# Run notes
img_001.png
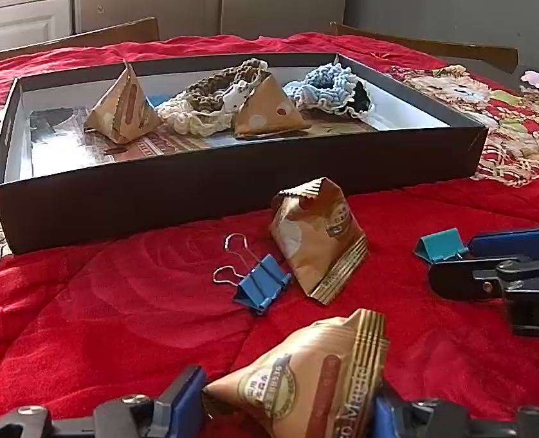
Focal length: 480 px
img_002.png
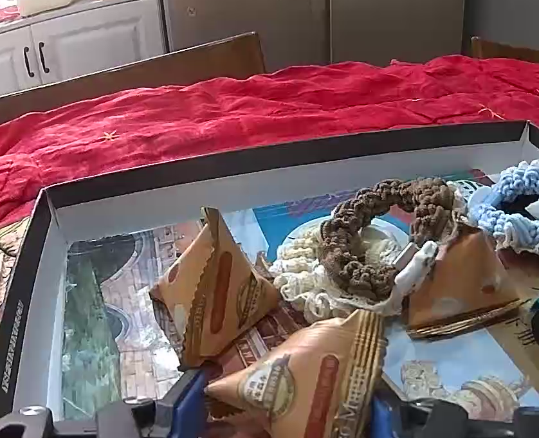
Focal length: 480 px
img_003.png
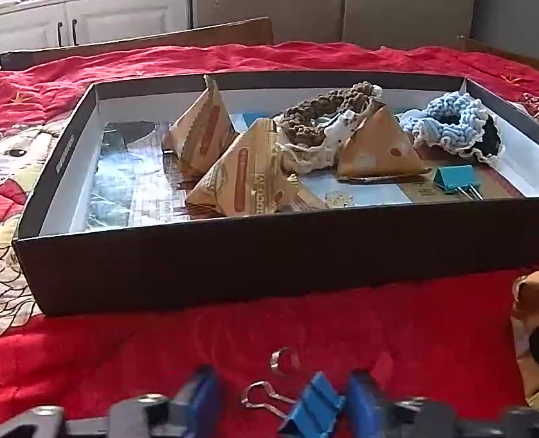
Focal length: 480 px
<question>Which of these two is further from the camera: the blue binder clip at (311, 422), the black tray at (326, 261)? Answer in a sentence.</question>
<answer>Between the blue binder clip at (311, 422) and the black tray at (326, 261), the greater distance from the camera belongs to the black tray.</answer>
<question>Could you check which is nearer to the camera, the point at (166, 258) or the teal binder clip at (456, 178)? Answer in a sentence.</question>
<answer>In the depth comparison of the point at (166, 258) and the teal binder clip at (456, 178), the closer one is the point at (166, 258).</answer>
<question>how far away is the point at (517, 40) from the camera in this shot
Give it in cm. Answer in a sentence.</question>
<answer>Along the camera's viewing axis, the point at (517, 40) is 130.5 centimeters out.</answer>
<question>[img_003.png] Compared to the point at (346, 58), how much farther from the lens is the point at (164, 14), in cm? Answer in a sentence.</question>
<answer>From the camera, the point at (164, 14) is more distant than the point at (346, 58) by 105.3 centimeters.</answer>
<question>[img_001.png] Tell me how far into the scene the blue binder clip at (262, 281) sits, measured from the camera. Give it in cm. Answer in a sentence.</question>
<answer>From where the picture was taken, the blue binder clip at (262, 281) is about 20.7 centimeters away.</answer>
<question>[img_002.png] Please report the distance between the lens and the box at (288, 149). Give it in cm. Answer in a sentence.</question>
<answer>The camera sees the box at (288, 149) at a depth of 27.4 centimeters.</answer>
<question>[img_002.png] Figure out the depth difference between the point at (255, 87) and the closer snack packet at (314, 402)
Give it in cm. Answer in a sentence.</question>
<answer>Compared with the snack packet at (314, 402), the point at (255, 87) is farther from the lens by 33.4 centimeters.</answer>
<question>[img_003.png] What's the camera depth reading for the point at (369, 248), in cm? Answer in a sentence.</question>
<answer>The z-distance from the camera to the point at (369, 248) is 19.9 centimeters.</answer>
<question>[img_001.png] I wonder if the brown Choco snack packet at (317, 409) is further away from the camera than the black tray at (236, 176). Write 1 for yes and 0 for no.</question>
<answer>0</answer>
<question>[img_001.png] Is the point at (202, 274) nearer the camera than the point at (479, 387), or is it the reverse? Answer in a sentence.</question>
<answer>Of the point at (479, 387) and the point at (202, 274), the one nearer the lens is the point at (479, 387).</answer>
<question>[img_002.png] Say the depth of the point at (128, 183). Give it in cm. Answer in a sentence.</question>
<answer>The distance from the camera to the point at (128, 183) is 25.8 centimeters.</answer>
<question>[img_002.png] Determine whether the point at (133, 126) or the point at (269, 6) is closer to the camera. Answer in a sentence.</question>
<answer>Of the two, the point at (133, 126) and the point at (269, 6), the one nearest the camera is the point at (133, 126).</answer>
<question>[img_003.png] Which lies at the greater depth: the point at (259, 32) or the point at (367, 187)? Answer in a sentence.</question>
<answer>Ranking the point at (259, 32) and the point at (367, 187) by depth, the farther comes out as the point at (259, 32).</answer>
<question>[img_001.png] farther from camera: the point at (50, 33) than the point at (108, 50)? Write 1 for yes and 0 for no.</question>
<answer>1</answer>
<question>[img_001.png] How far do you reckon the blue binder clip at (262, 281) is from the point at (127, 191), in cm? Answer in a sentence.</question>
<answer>The 3D distance between the blue binder clip at (262, 281) and the point at (127, 191) comes to 8.2 centimeters.</answer>
